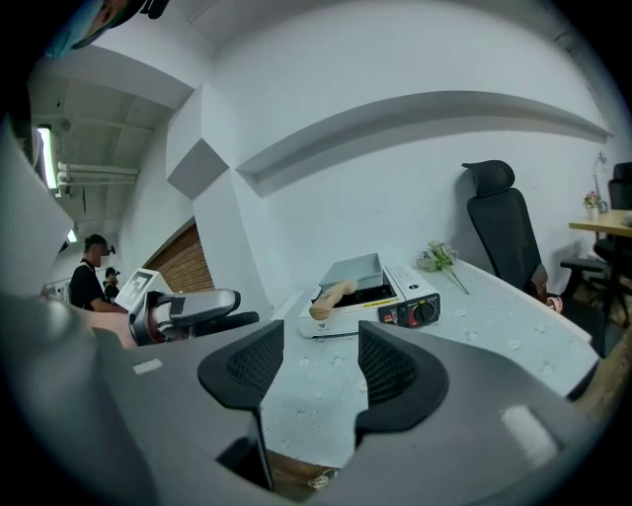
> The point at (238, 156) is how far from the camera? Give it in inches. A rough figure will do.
Approximately 24 inches.
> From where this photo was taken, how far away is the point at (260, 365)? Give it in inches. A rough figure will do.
I'd say 3 inches.
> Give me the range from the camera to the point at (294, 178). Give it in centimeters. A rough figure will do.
72 centimeters, roughly.
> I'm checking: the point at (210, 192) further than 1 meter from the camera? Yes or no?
No
